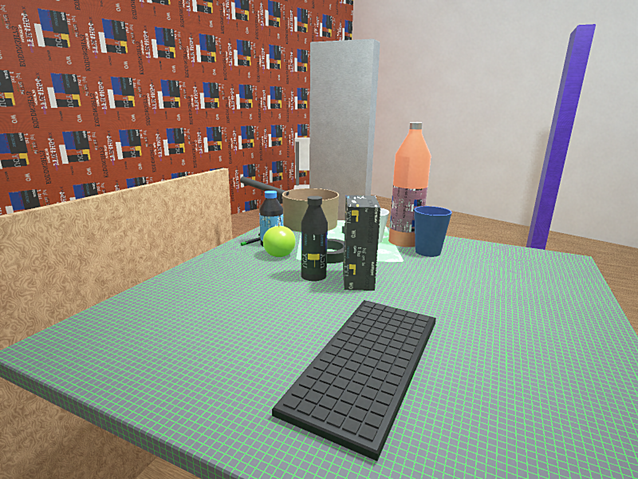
farther one between the box seen at (360, 242) and the pot seen at (300, 207): The pot.
the point at (356, 322) or the bottle seen at (408, 186) in front: The point at (356, 322).
range to the point at (337, 243): 96.2 centimeters.
range to the point at (550, 435): 43.2 centimeters.
